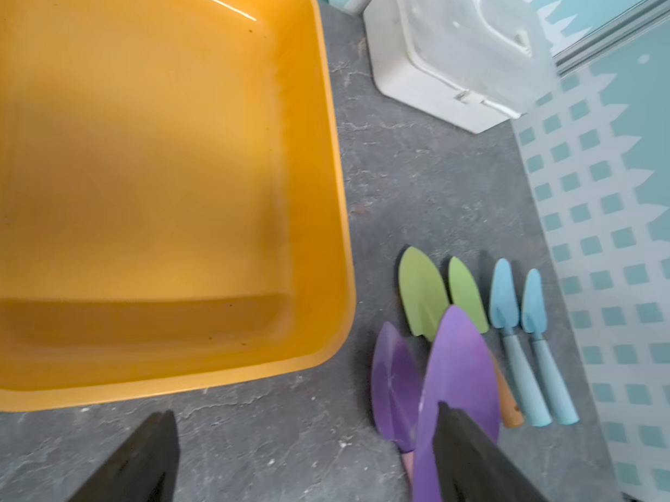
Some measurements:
How far to the side of the end effector does the wooden handle lie? Answer in millimeters. No need to be exact. Approximately 250 mm right.
fingertips to the wooden handle, forward component along the gripper's pointing direction only? Answer in millimeters. No need to be exact. Roughly 218 mm.
